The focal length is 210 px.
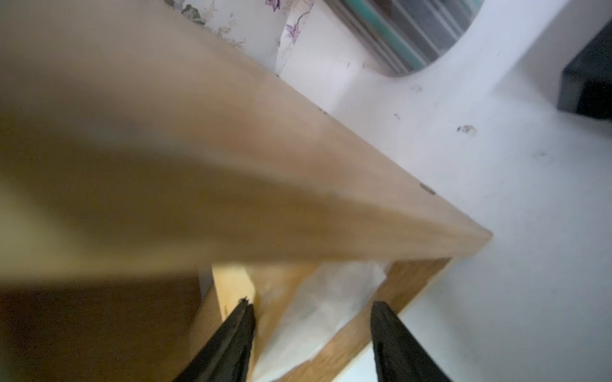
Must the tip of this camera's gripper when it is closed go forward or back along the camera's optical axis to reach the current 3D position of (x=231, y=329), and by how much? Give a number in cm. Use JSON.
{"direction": "back", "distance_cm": 1.9}

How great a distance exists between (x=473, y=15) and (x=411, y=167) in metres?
0.08

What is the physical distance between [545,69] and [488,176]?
4.4 centimetres

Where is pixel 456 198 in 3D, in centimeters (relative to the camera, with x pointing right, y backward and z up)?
(7.1, -10.2, -0.3)

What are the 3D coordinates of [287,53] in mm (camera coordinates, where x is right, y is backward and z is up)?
(-22, -250, 149)

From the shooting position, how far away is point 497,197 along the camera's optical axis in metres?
0.09

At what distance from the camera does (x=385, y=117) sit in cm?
13.7

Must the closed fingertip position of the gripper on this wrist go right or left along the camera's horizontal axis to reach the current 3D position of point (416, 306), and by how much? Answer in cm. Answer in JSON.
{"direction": "right", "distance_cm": 5.4}

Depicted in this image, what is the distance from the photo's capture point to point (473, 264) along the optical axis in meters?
0.09

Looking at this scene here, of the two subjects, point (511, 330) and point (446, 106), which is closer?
point (511, 330)

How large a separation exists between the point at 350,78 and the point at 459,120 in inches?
3.49

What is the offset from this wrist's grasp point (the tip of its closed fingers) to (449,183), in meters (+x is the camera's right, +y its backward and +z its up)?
(0.069, -0.010, 0.054)

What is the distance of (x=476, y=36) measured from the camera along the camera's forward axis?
0.11 meters

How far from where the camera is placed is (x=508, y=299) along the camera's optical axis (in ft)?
0.28

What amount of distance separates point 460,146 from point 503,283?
0.06 m

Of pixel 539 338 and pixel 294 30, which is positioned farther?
pixel 294 30

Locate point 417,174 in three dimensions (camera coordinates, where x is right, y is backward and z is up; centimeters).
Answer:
(6.1, -11.7, 0.8)

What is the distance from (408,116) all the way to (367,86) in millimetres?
42

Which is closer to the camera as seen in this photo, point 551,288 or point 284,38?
point 551,288

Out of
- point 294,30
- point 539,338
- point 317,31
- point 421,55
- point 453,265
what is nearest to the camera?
point 539,338

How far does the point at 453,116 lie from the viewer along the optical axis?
0.355 feet

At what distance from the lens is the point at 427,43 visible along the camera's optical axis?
0.12 m

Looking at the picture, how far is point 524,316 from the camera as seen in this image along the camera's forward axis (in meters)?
0.08

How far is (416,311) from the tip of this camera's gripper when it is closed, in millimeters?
55

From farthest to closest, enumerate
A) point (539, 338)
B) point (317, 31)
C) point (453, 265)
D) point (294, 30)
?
point (294, 30), point (317, 31), point (453, 265), point (539, 338)

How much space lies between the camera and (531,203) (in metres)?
0.08

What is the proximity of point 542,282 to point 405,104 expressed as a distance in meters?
0.10
